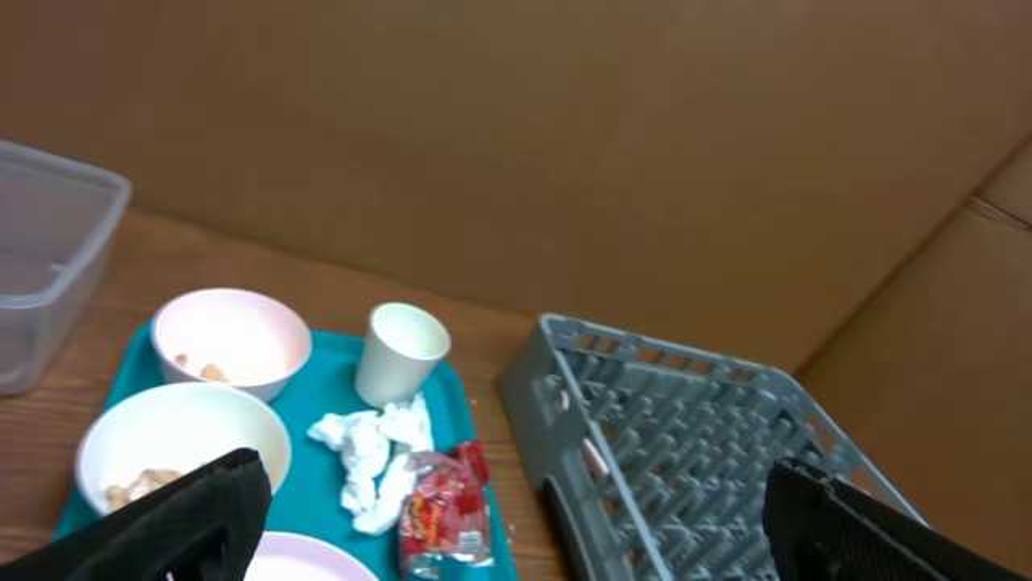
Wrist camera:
[request] To get the teal tray at column 307, row 510 more centred, should the arm rotate the camera a bit left?
[reply] yes
[request] Which vertical edge of the picture, left or right, is nearest to the teal tray at column 307, row 510?
[reply] left
[request] Bucketing x into two bins where bin 0 is the left half, which does the bowl at column 184, row 422 fall in, column 0 or column 1?
[reply] column 0
